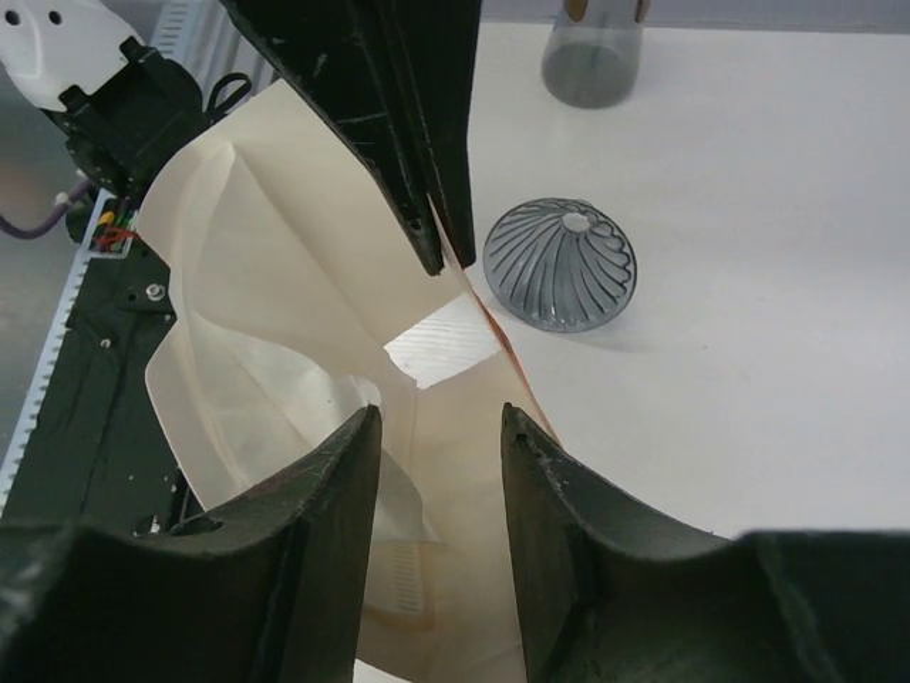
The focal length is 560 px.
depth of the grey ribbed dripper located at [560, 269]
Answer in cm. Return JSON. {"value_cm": 44.2}
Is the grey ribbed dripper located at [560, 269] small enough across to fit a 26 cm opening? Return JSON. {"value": true}
